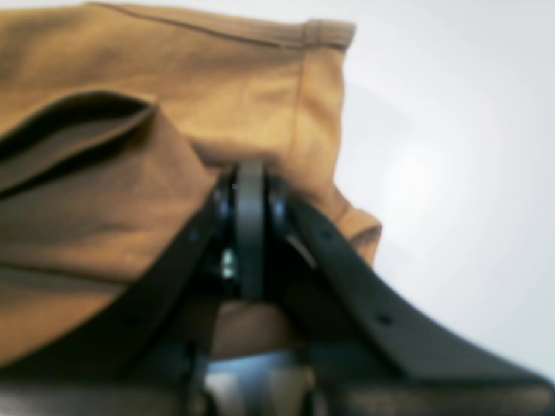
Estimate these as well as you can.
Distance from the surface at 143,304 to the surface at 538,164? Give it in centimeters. About 20.9 cm.
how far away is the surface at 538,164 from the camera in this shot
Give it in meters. About 0.180 m.
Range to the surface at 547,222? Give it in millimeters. About 164 mm.
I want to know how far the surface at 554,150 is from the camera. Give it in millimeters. About 187 mm.
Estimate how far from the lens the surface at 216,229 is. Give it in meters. About 0.088 m.
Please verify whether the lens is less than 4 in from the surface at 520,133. No.
